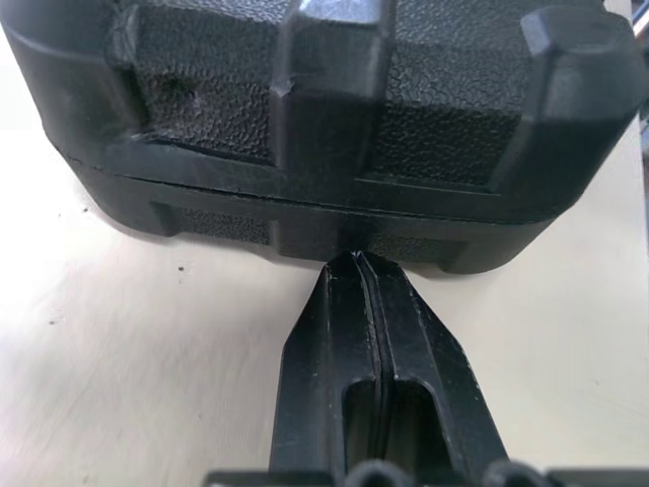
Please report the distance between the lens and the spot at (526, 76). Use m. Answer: About 0.06 metres
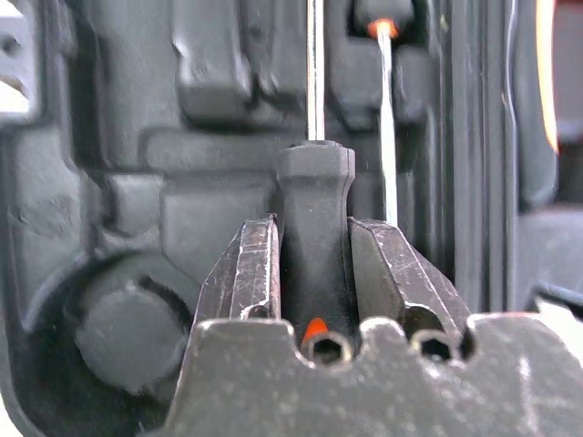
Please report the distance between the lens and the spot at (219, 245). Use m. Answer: About 0.11 metres
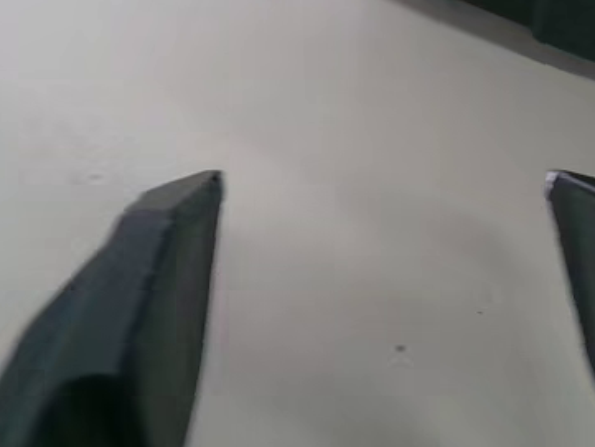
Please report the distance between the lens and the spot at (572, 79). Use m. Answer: About 0.14 metres
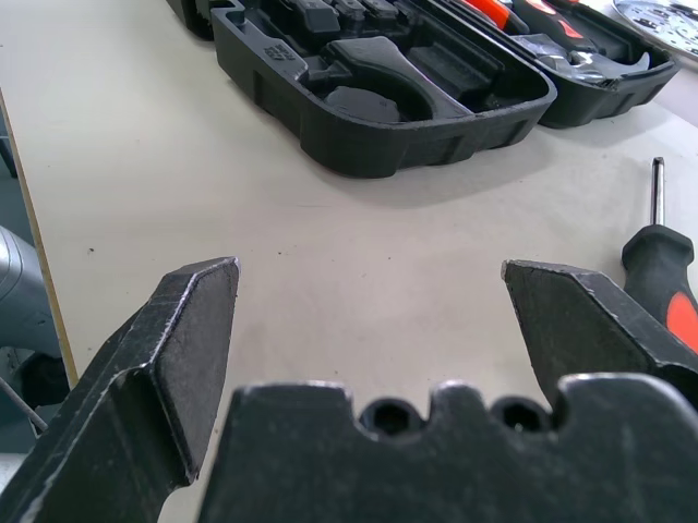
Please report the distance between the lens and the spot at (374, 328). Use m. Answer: About 0.14 metres
